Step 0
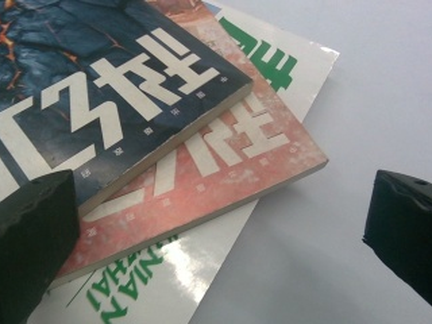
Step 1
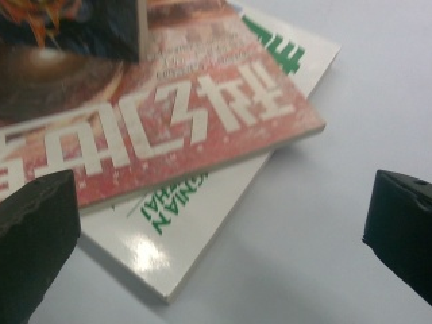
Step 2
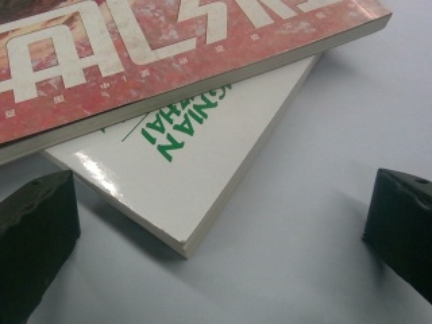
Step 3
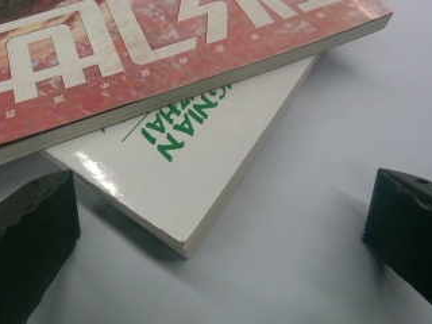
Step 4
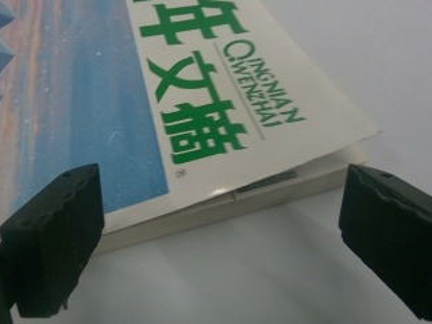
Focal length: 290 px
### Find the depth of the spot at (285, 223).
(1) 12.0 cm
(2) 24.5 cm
1

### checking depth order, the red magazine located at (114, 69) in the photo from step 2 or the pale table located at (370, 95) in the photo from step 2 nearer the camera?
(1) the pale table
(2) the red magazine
2

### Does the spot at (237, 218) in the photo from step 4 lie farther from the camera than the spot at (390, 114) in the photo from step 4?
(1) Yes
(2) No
2

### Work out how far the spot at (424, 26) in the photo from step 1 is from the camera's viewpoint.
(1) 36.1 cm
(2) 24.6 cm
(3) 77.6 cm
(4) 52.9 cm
2

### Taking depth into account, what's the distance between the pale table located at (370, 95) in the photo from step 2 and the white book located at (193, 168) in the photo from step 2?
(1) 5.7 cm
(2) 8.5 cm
2

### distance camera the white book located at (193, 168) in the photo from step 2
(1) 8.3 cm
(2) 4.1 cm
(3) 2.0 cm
1

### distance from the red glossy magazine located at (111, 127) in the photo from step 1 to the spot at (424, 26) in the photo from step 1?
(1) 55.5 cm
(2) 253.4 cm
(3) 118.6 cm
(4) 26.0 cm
4

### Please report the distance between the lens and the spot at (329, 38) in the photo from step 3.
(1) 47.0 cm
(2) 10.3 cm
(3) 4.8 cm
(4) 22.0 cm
2

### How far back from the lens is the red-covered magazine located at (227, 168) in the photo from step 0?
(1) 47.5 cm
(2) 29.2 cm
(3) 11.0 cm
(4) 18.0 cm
3

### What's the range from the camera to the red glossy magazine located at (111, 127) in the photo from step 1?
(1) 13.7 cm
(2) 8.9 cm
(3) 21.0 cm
1

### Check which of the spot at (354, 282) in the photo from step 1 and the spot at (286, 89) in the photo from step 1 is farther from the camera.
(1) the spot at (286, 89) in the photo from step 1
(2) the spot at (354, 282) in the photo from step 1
1

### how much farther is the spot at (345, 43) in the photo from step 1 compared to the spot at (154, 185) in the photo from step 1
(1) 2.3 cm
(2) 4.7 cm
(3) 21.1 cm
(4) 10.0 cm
4

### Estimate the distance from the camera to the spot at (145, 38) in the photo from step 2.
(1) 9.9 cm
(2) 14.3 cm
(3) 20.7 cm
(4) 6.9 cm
1

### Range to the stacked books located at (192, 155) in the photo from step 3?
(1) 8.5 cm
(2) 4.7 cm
1

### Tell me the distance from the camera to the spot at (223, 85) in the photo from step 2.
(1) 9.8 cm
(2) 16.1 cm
1

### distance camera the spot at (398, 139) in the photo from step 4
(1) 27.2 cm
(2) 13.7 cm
2

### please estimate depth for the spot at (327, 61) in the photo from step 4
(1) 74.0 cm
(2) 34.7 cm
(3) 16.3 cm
3

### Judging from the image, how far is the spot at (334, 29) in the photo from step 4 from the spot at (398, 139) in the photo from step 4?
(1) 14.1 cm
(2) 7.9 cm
2

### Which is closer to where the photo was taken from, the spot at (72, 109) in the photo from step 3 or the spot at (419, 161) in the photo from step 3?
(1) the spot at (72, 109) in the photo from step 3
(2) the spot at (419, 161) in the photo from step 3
1

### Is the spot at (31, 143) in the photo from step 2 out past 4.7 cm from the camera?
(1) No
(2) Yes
2

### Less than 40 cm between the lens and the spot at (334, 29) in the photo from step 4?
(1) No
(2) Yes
2

